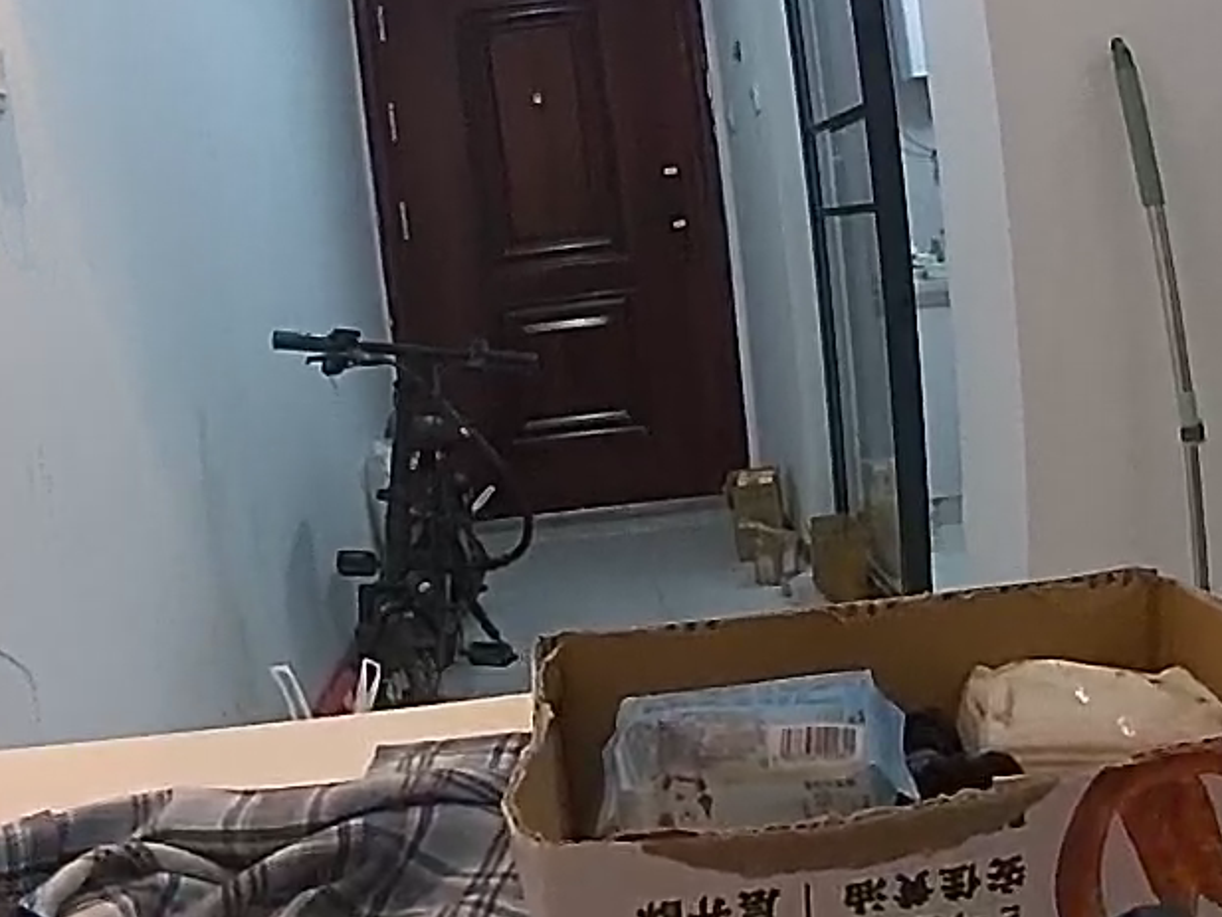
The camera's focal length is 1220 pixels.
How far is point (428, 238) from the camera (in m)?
4.122
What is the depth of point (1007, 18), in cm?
146.2
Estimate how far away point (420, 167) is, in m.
4.059
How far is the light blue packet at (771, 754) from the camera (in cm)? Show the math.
True size ≈ 7.5 cm
Edges: (606, 774), (901, 740)
Size in the image = √((901 − 606)² + (774 − 740)²) = 297 px
Depth = focal length × true size / size in the image = 1220 × 7.5 / 297 = 30.8 cm
